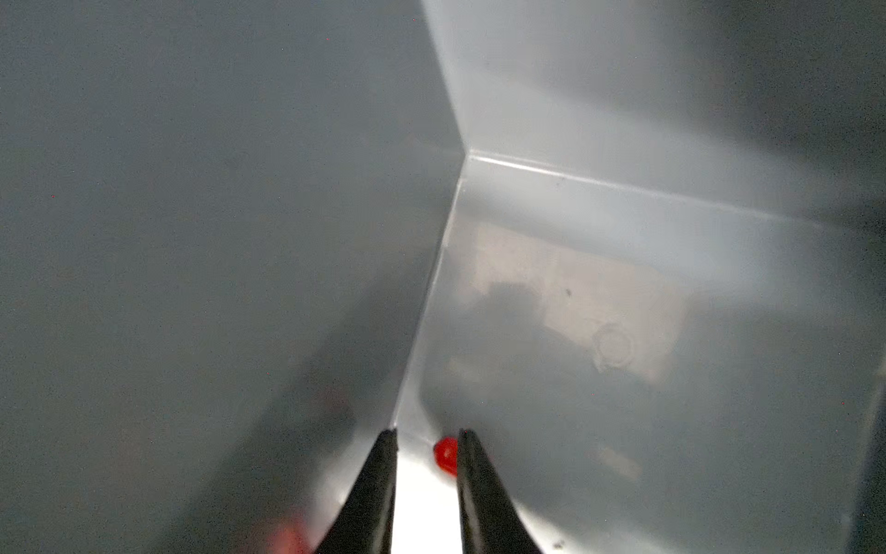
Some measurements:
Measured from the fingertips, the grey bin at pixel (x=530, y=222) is 7.7 centimetres away.
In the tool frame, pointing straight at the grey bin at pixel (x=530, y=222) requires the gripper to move up.
